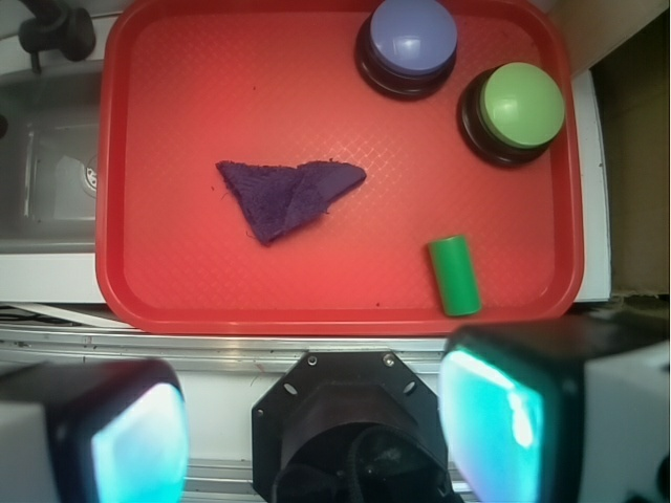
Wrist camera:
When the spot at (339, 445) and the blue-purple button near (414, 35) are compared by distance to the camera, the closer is the spot at (339, 445).
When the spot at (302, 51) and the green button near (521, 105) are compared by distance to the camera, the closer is the green button near (521, 105).
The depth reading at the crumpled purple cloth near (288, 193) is 27cm.
